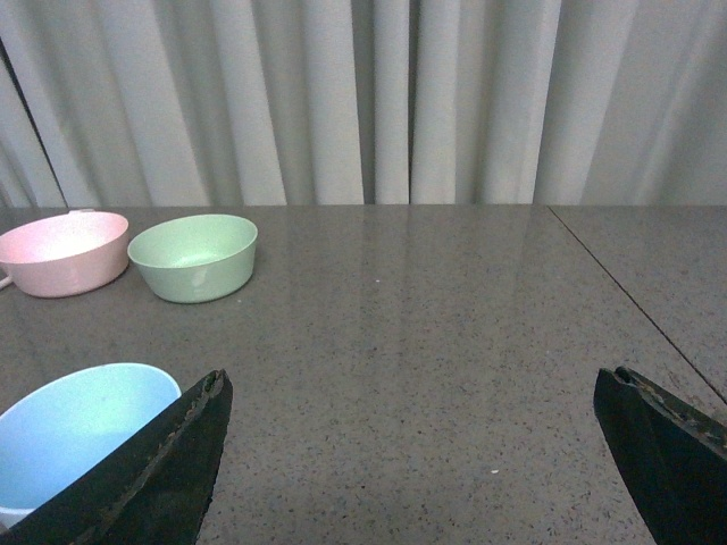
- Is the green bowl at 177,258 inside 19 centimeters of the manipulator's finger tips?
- no
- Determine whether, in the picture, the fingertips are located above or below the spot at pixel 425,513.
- above
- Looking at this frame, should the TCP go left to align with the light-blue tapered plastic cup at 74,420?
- yes
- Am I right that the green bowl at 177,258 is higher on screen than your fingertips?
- yes
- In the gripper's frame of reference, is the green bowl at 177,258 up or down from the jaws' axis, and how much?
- down by 14.7 centimeters
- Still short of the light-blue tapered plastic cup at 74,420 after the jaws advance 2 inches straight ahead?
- yes
